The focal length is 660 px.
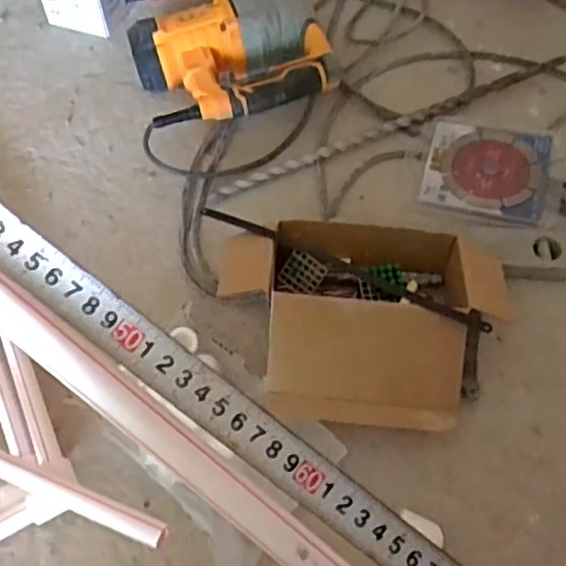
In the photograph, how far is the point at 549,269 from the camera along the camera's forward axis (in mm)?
688

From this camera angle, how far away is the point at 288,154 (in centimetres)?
79.8

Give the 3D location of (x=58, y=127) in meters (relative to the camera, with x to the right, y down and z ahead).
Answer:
(-0.286, -0.199, 0.834)

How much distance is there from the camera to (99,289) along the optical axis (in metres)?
0.279

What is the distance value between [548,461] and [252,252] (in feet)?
1.107

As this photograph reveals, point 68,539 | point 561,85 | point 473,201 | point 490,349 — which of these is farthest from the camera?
point 561,85

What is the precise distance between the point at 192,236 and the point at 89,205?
14.1 cm

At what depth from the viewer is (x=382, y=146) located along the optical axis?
2.596 feet

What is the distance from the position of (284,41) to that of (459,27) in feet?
0.849

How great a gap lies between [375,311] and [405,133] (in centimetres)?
30.3

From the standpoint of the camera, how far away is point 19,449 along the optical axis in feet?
2.004

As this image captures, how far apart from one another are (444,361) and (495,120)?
14.28 inches

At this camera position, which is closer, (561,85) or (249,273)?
(249,273)

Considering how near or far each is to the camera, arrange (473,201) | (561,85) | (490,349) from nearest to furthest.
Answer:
1. (490,349)
2. (473,201)
3. (561,85)

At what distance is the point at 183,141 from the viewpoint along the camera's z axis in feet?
2.634

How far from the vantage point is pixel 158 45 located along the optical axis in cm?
79.3

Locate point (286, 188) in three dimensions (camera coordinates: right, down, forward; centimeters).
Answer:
(0.4, -11.1, 77.1)

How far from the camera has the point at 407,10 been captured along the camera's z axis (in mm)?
887

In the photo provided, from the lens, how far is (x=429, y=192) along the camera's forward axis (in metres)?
0.753

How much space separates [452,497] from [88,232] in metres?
0.482

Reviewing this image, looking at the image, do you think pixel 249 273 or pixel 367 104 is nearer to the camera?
pixel 249 273

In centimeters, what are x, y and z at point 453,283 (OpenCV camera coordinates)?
(17.2, 0.0, 66.9)

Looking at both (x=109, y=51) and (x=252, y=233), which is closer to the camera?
(x=252, y=233)
